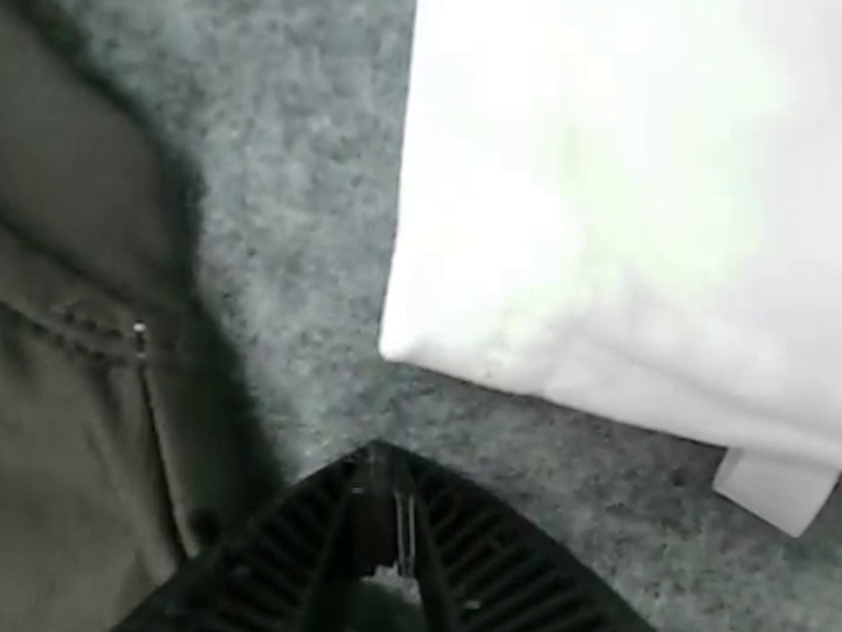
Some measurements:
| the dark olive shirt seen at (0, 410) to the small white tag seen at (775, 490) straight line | 10 centimetres |
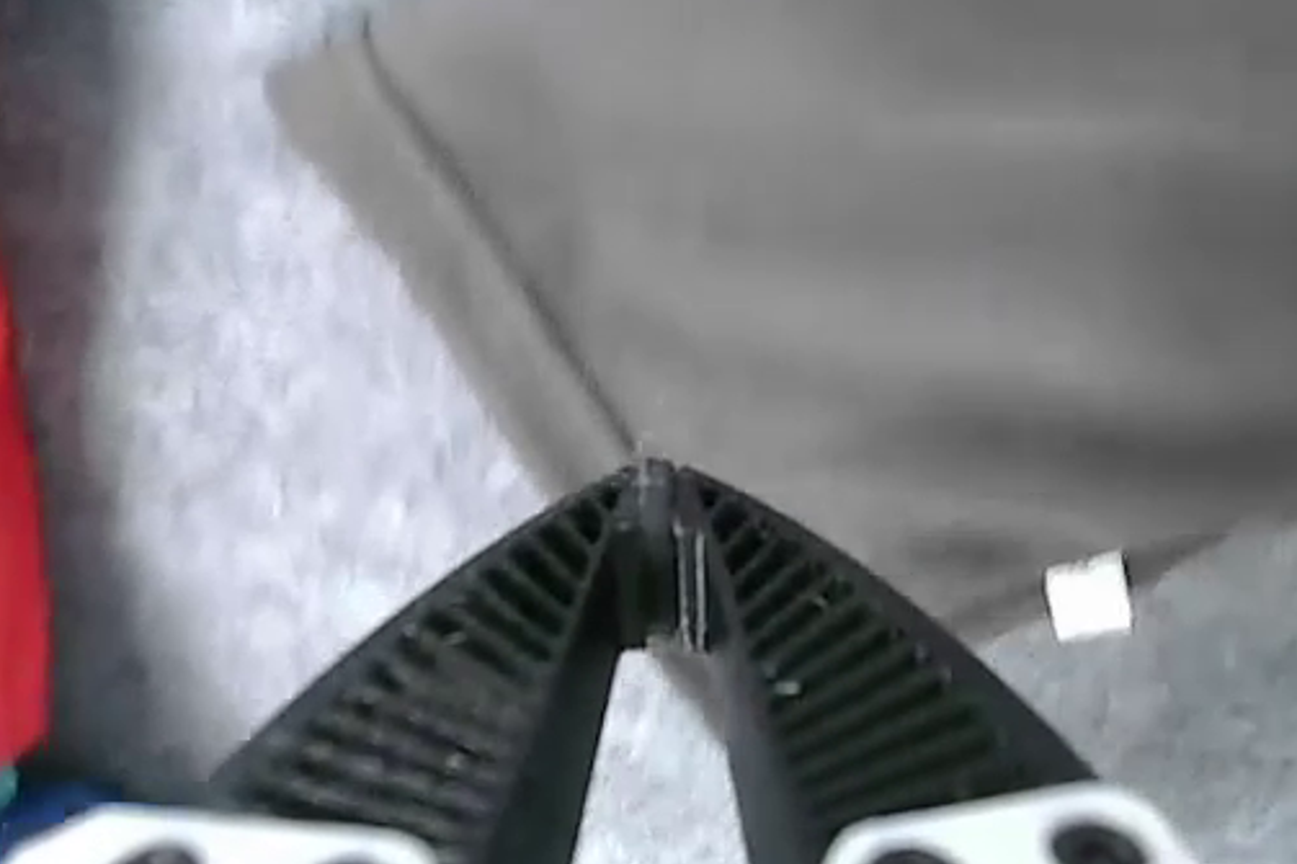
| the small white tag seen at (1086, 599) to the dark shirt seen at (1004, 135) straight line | 10 centimetres |
